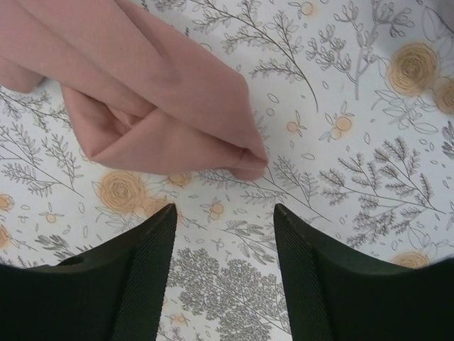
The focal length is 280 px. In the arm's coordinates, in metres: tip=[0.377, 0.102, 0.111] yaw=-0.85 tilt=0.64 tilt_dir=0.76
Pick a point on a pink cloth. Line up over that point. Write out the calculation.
Pink cloth: at (128, 53)
Where the gripper would land: (229, 171)
Error right in the image ≈ -0.056 m
Error up in the image ≈ 0.084 m
Image right, in the arm's axes = (cos(yaw), sin(yaw)) = (cos(-0.85), sin(-0.85)) = (0.660, -0.751)
Image up, in the arm's axes = (-sin(yaw), cos(yaw)) = (0.751, 0.660)
Move = error right * image right + error up * image up = -0.056 * (0.660, -0.751) + 0.084 * (0.751, 0.660) = (0.026, 0.097) m
New position = tip + move = (0.377, 0.102) + (0.026, 0.097) = (0.403, 0.199) m
Distance to move = sqrt(0.026^2 + 0.097^2) = 0.100 m
Lined up before the move (within 0.02 m)? 0.100 >= 0.02, so no
